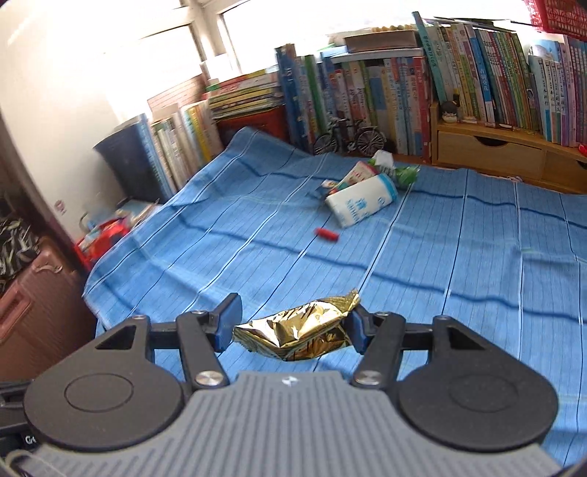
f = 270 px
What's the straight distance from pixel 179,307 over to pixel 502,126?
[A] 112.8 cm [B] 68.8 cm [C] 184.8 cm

B

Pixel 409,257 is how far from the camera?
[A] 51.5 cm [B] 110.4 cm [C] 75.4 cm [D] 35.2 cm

D

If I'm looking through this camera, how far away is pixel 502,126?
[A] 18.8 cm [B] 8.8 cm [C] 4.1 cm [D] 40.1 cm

D

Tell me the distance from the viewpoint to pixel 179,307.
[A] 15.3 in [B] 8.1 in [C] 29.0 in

A

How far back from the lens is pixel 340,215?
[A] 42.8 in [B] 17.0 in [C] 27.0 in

B

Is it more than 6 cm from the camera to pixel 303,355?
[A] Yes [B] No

A

